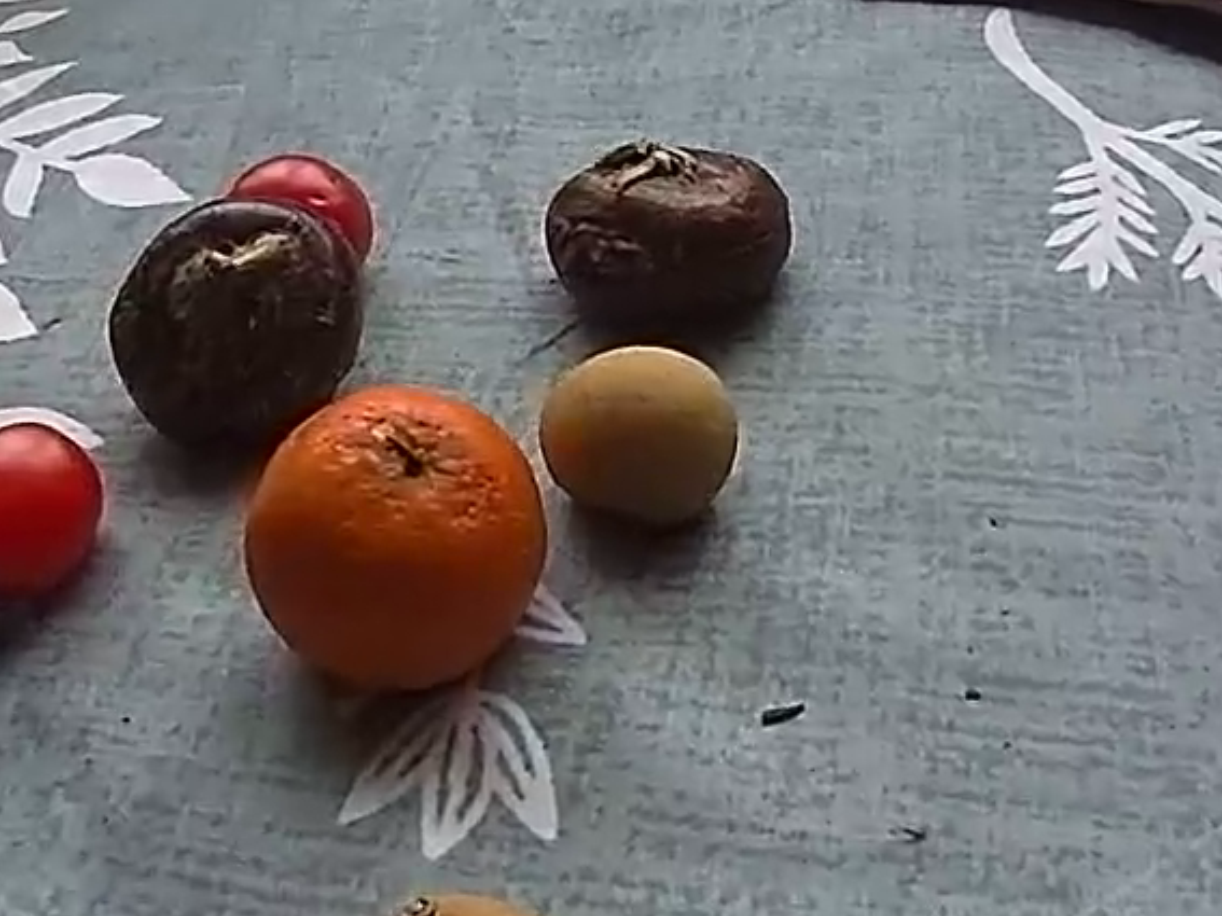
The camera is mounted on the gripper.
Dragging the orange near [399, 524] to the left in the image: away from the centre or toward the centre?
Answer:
away from the centre
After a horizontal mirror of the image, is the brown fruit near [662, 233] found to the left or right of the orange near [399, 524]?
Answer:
left
